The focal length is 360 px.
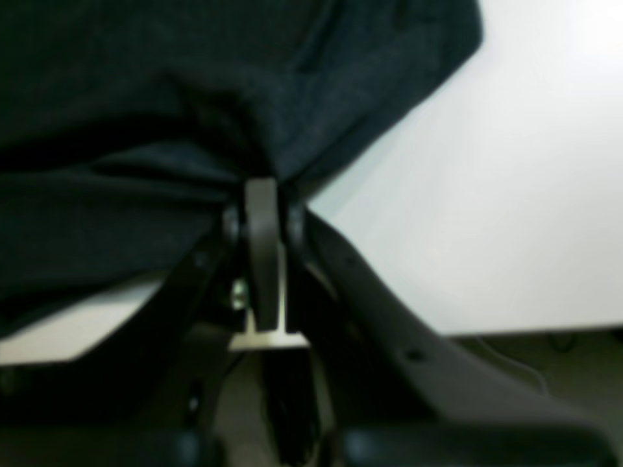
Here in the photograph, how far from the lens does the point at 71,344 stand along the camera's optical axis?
0.14 metres

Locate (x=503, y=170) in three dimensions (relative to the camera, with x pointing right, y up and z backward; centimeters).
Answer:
(6.4, 2.1, -12.7)

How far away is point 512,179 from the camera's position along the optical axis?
126mm

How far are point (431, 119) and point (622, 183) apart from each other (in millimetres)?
63

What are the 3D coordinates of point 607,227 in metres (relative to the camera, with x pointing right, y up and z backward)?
(0.095, 0.002, -0.125)

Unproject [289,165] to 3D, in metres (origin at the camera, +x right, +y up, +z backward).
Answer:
(-0.008, 0.024, -0.124)

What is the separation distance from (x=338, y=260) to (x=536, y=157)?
8.7 centimetres

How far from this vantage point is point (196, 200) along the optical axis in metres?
0.13

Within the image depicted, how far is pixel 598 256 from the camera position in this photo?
126 millimetres

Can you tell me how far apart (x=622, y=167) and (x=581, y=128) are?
0.70 inches

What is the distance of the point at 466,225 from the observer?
0.421ft

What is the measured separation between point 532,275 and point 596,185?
0.04 meters

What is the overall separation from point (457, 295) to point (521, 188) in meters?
0.04

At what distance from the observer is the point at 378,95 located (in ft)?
0.42

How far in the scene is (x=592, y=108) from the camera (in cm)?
12.3

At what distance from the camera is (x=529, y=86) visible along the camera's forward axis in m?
0.12

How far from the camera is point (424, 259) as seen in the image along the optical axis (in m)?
0.13
